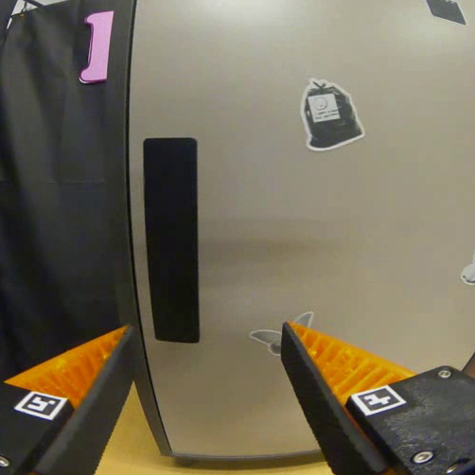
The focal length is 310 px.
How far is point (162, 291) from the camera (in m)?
0.203
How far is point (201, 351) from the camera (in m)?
0.210
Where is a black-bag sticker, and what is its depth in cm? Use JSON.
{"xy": [330, 116], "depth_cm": 18.5}
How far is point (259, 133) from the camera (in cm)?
19.0
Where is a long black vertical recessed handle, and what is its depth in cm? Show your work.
Location: (171, 239)
Endpoints: (146, 240), (198, 240)
Size in the image = 198 − 146 = 52 px
Physical size ≈ 3.4 cm
Distance = focal length × physical size / size in the image = 310 × 3.4 / 52 = 20.3 cm
